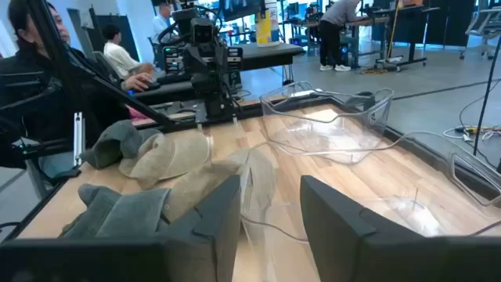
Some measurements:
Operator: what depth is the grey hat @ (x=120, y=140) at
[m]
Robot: Roughly 0.532 m from the viewpoint.
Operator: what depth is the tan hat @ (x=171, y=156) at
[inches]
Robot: The camera is 20.9 in from the tan hat @ (x=171, y=156).
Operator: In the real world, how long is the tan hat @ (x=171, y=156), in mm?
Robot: around 193 mm
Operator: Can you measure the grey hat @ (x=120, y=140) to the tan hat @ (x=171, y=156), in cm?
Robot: roughly 11.1 cm
